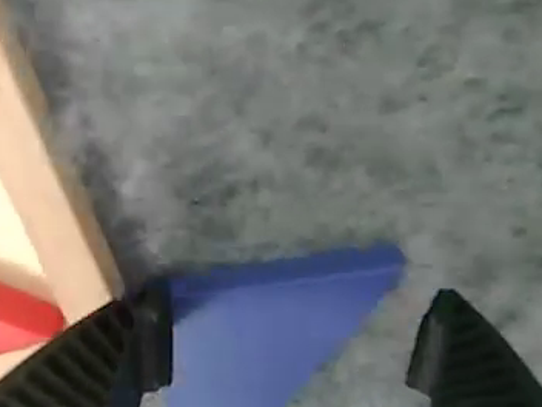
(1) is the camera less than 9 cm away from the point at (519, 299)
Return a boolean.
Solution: false
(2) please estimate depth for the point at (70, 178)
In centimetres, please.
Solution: 12.3
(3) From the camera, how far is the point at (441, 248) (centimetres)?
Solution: 13.8
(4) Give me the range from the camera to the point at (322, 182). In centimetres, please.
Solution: 13.1
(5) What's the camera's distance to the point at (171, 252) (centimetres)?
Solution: 13.6
